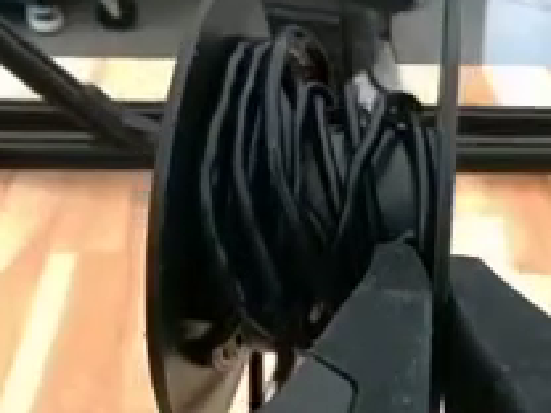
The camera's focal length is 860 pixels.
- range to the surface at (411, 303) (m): 0.087
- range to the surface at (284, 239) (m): 0.125
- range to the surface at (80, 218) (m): 0.610
